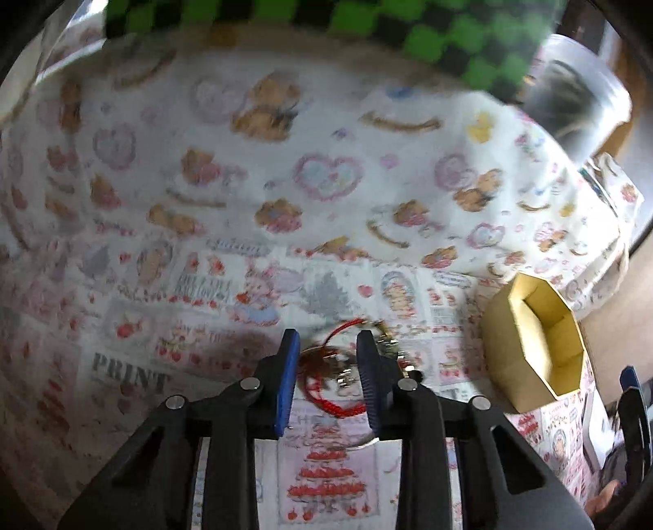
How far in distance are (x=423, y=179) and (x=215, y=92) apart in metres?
0.119

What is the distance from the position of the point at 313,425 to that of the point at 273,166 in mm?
137

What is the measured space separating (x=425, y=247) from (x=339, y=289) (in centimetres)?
7.4

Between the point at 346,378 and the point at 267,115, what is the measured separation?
142 millimetres

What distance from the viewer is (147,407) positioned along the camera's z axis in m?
0.089

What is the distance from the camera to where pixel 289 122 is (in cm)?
10.2

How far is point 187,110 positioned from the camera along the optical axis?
3.46 inches

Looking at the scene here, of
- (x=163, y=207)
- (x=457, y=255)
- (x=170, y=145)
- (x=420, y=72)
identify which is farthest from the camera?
(x=457, y=255)

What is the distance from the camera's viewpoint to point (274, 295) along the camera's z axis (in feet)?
0.492

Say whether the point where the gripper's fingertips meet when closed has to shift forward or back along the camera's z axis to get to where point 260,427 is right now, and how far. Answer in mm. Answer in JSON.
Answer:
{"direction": "back", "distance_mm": 68}

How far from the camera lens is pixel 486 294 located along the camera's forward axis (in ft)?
0.660

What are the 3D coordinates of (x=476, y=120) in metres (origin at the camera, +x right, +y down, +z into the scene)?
(0.077, -0.077, 0.093)

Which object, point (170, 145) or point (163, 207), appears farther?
point (163, 207)

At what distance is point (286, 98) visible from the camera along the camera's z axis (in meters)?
0.091

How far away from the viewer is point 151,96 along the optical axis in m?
0.077

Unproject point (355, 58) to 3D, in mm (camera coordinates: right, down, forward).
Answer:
(13, -89, 76)

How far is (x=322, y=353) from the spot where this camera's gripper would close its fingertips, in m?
0.012

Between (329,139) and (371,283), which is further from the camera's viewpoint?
(371,283)

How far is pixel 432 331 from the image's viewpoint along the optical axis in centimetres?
16.3

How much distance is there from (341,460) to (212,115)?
0.598ft

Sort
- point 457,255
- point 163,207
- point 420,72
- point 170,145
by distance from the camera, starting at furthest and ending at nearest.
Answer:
point 457,255 > point 163,207 > point 170,145 > point 420,72

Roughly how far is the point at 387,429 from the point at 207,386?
8.9 centimetres

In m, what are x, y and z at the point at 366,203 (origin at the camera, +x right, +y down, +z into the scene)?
(0.025, -0.042, 0.146)

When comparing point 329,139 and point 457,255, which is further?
point 457,255

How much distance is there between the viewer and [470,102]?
0.282ft

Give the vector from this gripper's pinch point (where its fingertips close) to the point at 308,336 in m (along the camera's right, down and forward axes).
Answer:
(-0.009, 0.002, 0.010)

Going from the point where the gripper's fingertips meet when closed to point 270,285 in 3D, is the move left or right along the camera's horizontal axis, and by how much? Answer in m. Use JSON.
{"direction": "left", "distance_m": 0.033}
